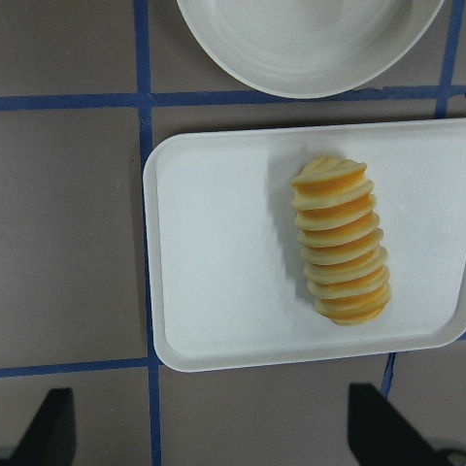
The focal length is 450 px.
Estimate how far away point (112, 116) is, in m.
0.341
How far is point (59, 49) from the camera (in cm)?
32.1
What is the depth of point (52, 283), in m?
0.388
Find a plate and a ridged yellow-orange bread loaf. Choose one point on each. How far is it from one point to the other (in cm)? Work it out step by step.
Plate: at (232, 301), depth ≈ 41.0 cm
Ridged yellow-orange bread loaf: at (340, 237), depth ≈ 34.8 cm
Offset across the image ≈ 9.5 cm
Depth offset = 41.0 - 34.8 = 6.2 cm
Straight-line distance = √(offset across the image² + depth offset²) = √(9.5² + 6.2²) = 11.3 cm
